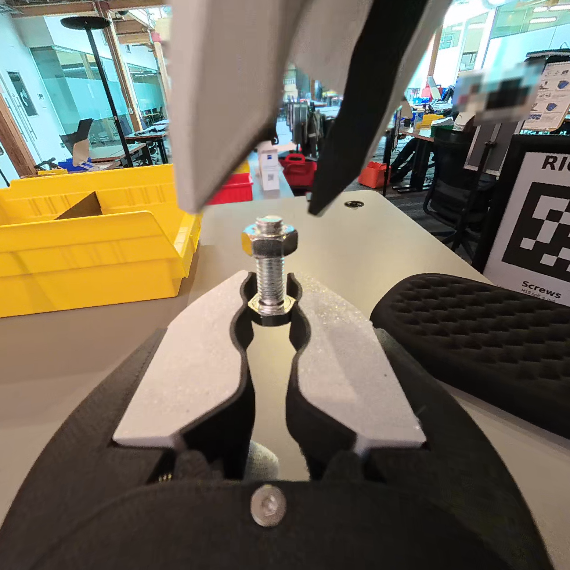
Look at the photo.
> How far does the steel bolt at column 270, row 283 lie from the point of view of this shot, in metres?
0.103 m
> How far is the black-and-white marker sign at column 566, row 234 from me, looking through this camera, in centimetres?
51.4 cm
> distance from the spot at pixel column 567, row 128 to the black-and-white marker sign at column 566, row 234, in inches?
183.3 in
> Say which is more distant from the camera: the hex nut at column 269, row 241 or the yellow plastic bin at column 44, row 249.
The yellow plastic bin
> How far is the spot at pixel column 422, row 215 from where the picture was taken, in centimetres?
351.1 cm
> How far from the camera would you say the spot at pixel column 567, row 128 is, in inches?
148.0 in
